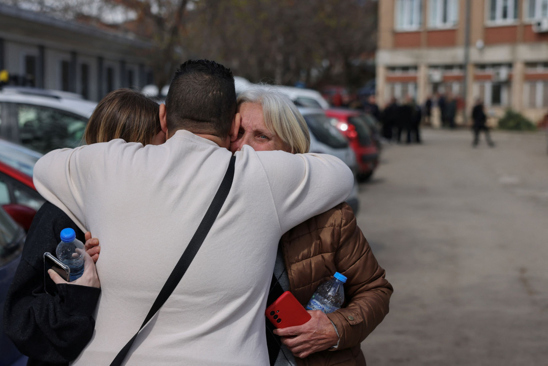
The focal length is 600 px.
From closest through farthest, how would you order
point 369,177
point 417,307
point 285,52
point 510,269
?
point 417,307, point 510,269, point 369,177, point 285,52

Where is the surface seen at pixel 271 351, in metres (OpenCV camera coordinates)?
(-0.01, 0.56, 2.00)

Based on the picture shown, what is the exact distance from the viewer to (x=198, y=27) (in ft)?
79.0

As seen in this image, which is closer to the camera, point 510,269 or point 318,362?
point 318,362

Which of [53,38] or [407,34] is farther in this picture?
[407,34]

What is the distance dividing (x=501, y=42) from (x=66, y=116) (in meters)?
31.1

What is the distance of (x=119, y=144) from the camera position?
6.06 ft

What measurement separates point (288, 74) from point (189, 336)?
32979mm

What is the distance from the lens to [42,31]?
50.7ft

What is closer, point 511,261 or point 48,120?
point 48,120

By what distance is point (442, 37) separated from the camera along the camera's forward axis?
34125 mm

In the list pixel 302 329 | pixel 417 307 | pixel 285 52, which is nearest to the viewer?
pixel 302 329

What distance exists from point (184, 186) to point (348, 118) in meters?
12.0

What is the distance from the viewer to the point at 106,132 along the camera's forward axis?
2.09 meters

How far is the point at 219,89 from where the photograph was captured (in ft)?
6.18

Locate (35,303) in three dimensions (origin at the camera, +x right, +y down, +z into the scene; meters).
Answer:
(-0.74, 0.37, 1.85)

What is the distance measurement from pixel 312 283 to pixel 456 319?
149 inches

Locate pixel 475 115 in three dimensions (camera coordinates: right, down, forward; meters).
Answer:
(7.83, -2.63, 23.34)

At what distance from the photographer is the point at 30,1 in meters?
19.4

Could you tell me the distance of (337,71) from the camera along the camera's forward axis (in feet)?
171

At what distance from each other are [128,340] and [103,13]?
68.1 feet

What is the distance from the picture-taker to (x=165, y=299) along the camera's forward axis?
173 centimetres

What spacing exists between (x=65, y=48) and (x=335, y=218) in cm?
1691
